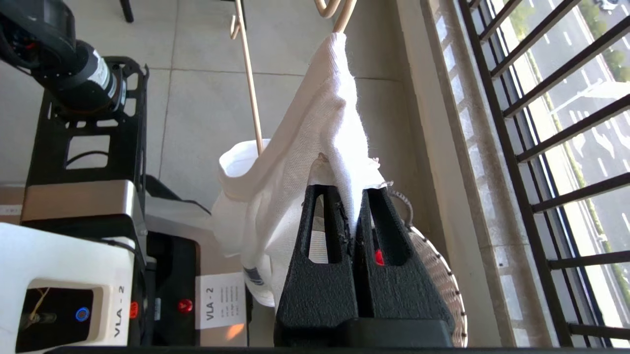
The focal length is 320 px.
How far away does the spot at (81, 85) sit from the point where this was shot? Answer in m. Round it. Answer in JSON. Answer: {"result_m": 0.47}
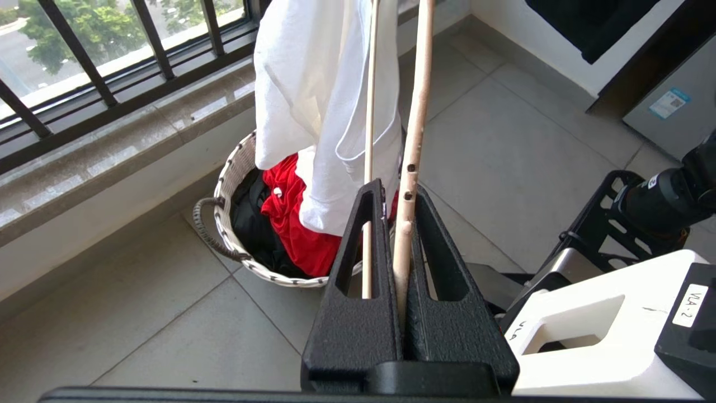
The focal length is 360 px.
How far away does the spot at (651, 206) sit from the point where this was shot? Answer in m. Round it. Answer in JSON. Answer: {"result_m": 0.56}
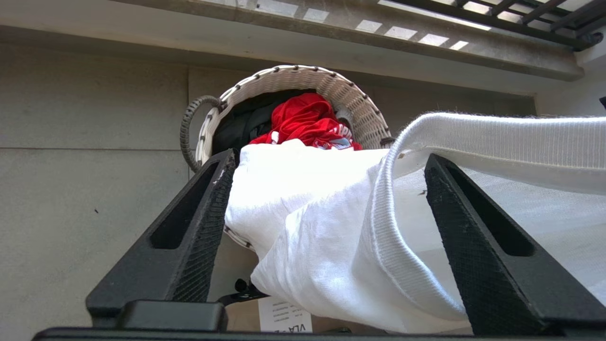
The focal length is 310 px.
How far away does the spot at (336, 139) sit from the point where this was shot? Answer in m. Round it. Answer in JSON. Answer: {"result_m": 0.62}
